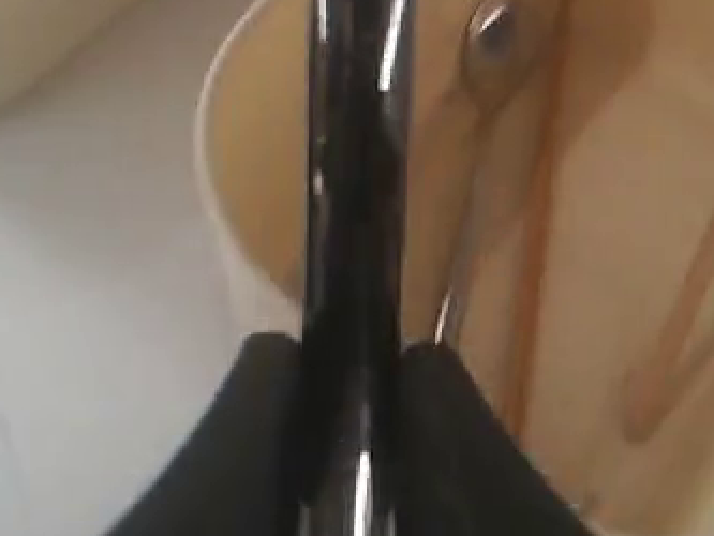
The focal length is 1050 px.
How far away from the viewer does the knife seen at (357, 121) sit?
109 mm
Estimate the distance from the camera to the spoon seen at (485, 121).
442 mm
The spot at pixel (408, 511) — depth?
88 mm
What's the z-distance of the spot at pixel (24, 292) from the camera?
408 mm
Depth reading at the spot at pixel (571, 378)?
396 mm
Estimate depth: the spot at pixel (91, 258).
415 mm
